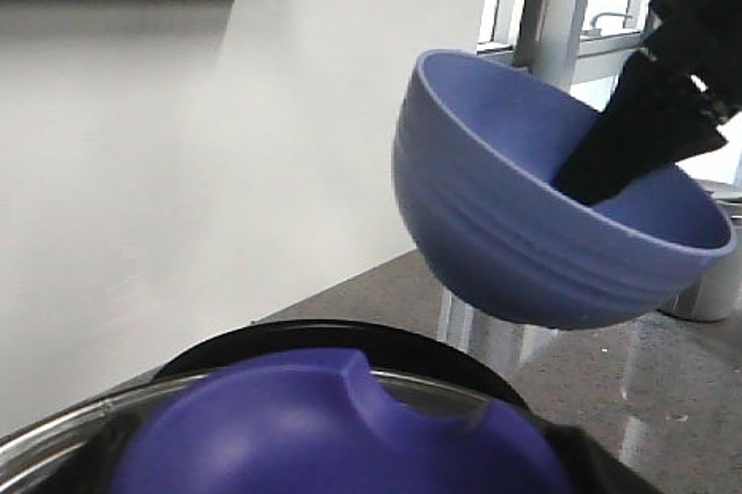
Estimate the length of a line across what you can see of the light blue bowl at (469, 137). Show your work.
Real size ≈ 12.0 cm
Opposite edges: (400, 116), (665, 299)
Size in the image = √((665 - 400)² + (299 - 116)²) = 322 px
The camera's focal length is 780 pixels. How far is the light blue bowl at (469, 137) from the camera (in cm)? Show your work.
Depth = focal length × real size / size in the image = 780 × 12.0 / 322 = 29.1 cm
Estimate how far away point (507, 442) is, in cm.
9.5
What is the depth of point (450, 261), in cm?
29.9
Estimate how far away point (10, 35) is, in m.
0.434
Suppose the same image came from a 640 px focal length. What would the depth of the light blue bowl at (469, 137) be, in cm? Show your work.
Depth = focal length × real size / size in the image = 640 × 12.0 / 322 = 23.9 cm
